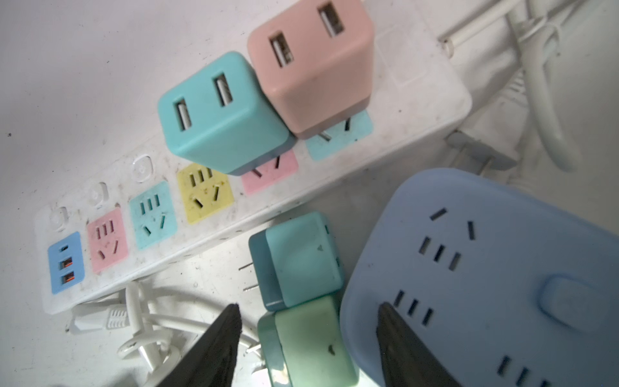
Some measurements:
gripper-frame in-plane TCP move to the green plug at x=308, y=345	Right: 0.1 cm and down: 2.7 cm.
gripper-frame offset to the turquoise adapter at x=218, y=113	Left: 3.1 cm, up: 7.5 cm and forward: 2.1 cm.
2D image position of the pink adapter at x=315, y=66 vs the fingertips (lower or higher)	Higher.
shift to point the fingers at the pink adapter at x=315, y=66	Right: 0.3 cm and up: 8.9 cm.
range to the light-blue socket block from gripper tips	7.7 cm.
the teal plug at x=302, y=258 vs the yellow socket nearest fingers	The teal plug.
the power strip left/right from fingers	Right: 5.1 cm.
